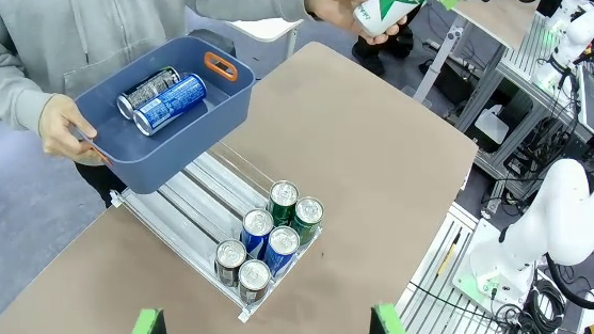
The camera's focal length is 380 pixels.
In the frame, the blue can located at (178,99) relative to the green can located at (308,207) is on the left.
Toward the dark can located at (166,78), the green can located at (308,207) must move in the image in this vertical direction: up.
If the green can located at (308,207) were picked up and set down at the dark can located at (166,78), it would have traveled across the image to the left.
